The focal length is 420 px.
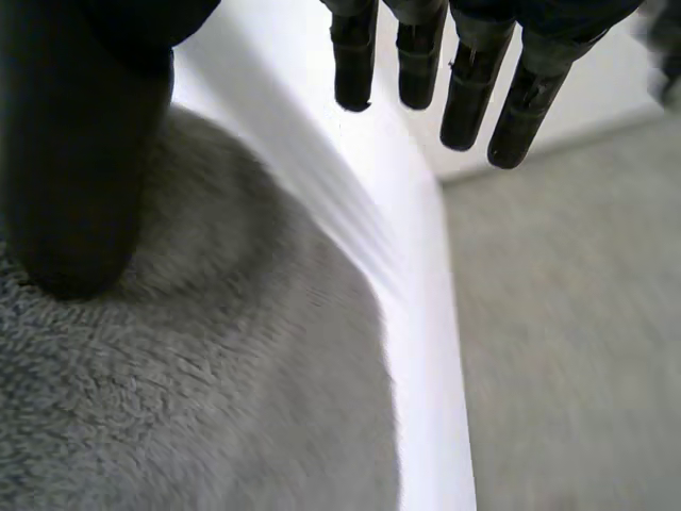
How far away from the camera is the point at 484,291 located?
718mm

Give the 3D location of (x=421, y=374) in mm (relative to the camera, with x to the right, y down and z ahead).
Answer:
(109, 157, 538)

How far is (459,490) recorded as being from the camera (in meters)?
0.533

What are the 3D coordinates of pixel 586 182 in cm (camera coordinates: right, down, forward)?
(43.6, -12.1, 72.6)

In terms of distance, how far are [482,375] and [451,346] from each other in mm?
62

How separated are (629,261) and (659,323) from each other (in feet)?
0.334

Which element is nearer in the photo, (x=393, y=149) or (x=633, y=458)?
(x=633, y=458)

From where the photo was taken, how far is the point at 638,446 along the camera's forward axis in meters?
0.504

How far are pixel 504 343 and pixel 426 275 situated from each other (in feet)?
0.533

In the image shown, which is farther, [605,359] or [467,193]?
[467,193]

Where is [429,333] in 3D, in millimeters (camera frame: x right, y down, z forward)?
(132, 117, 600)

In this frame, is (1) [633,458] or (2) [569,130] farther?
(2) [569,130]

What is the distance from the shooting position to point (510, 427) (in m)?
0.587

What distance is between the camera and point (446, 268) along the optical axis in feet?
2.478

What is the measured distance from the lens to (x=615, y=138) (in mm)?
743

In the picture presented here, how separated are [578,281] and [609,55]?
1.180ft

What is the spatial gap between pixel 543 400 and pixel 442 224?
357 millimetres

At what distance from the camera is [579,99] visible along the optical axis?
2.357ft

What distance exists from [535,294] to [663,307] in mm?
163

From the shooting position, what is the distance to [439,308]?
670mm

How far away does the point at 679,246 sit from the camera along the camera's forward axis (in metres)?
0.597
